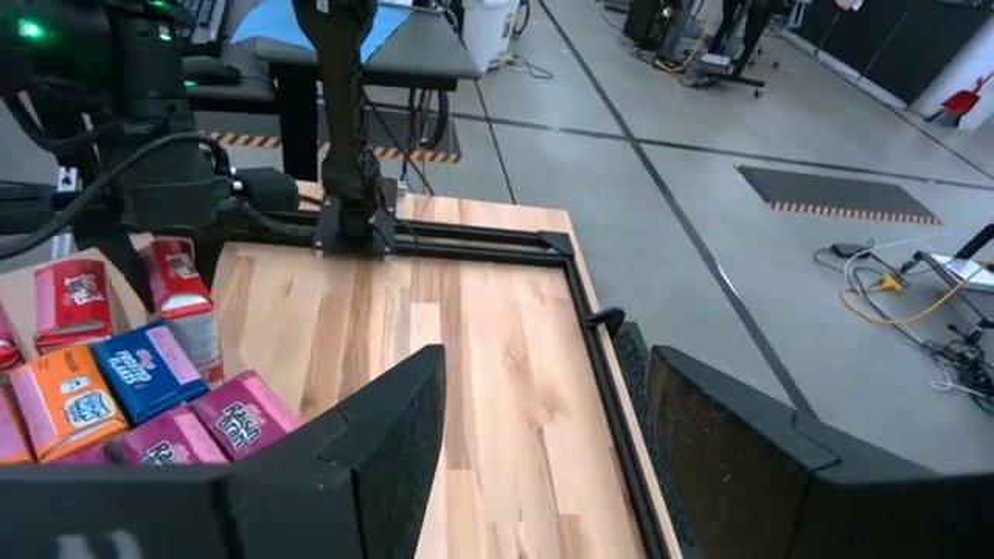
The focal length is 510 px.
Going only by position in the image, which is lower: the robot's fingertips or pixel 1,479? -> Pixel 1,479
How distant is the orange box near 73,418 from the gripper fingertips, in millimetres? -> Approx. 316 mm
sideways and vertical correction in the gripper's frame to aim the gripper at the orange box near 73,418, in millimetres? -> Left: 257 mm and down: 116 mm
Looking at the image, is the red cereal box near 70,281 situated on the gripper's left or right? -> Left
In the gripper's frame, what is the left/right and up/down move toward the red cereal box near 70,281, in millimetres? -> Left: 314 mm and down: 65 mm
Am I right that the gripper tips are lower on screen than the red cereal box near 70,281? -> Yes
